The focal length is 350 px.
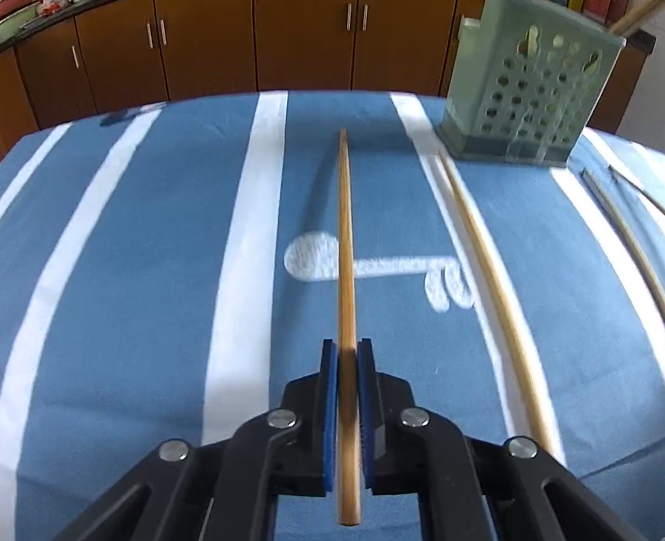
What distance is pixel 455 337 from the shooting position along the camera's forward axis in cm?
16.2

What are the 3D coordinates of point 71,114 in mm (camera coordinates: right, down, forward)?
(-1228, -717, 1171)

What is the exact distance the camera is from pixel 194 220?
20.6 cm

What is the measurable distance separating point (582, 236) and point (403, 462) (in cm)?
24.1

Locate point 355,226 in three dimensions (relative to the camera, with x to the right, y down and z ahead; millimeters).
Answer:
(14, -26, 207)

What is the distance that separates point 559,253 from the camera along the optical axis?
0.664ft

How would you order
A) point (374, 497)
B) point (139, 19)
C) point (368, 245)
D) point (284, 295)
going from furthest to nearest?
1. point (139, 19)
2. point (368, 245)
3. point (284, 295)
4. point (374, 497)

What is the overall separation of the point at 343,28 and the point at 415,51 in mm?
303

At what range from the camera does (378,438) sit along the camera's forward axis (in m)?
0.070

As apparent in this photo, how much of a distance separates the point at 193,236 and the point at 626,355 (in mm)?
276

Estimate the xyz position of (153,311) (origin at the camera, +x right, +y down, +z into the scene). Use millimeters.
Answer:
(-93, 22, 164)

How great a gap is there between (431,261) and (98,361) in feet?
0.619

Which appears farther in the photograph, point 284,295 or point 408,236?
point 408,236

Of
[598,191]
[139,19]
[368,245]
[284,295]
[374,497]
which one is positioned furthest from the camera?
[139,19]

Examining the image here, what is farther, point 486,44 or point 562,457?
point 486,44

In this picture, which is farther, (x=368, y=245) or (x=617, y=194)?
(x=617, y=194)

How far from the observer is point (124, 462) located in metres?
0.115

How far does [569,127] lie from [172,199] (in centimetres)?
32.9

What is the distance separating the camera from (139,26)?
3.112 ft

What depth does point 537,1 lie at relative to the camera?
5.89 inches

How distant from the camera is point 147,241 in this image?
0.194 metres

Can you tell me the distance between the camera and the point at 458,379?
0.488ft

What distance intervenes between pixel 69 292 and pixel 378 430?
0.195m
